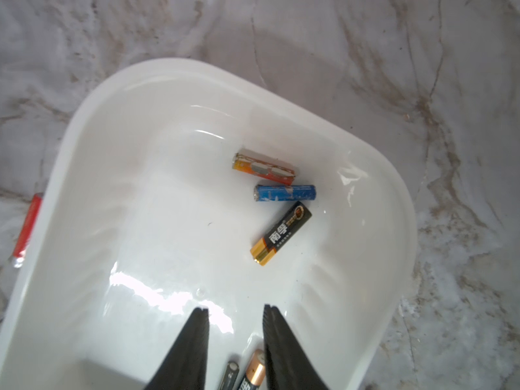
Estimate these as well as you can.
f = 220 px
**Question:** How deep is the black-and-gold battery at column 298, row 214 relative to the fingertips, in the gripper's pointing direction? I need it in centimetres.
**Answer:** 6.9

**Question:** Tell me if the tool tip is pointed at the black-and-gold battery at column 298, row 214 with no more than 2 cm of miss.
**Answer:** No.

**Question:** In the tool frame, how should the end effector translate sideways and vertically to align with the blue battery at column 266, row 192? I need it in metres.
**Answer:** right: 0.019, up: 0.021

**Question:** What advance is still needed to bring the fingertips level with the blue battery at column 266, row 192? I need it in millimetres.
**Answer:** 73

